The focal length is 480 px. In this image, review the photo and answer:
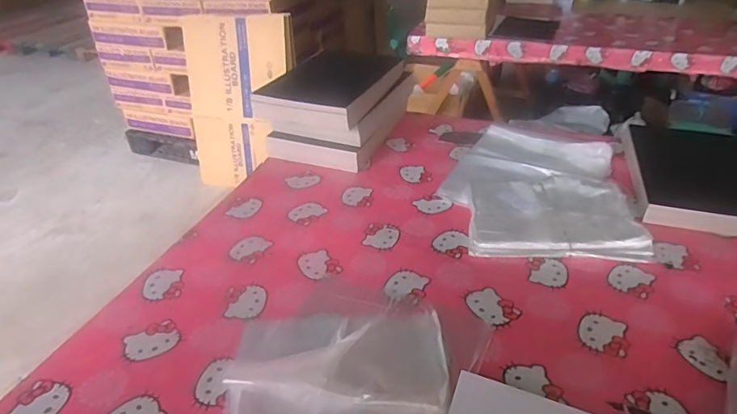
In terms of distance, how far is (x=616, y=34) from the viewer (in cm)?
227.6

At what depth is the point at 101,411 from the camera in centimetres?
67.3

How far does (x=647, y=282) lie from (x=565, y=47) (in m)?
1.64

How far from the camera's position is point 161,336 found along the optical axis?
780mm

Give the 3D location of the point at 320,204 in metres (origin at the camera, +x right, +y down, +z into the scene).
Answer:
(-0.112, -0.007, 1.114)

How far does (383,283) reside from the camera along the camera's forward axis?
872 mm

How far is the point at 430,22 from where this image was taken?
95.58 inches

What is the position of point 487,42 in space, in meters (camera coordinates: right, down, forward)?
(0.590, -0.814, 2.367)

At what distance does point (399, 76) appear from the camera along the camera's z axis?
143.6cm

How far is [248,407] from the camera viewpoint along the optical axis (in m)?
0.64

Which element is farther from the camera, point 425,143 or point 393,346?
point 425,143

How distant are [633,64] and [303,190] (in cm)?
176.3

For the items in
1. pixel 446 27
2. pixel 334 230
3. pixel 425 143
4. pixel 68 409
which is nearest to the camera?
pixel 68 409

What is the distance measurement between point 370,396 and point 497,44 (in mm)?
2108

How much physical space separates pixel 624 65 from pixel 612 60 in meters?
0.06

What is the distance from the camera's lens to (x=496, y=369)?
707 mm

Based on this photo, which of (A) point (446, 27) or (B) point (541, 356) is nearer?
(B) point (541, 356)

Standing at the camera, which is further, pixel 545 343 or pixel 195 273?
pixel 195 273

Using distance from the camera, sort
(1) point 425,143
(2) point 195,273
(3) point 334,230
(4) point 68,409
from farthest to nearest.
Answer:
(1) point 425,143, (3) point 334,230, (2) point 195,273, (4) point 68,409

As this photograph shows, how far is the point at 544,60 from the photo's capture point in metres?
2.29

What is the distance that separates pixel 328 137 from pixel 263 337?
23.48 inches

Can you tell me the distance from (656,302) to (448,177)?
52.5 centimetres

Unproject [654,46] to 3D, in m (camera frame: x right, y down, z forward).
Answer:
(1.291, -0.725, 2.161)
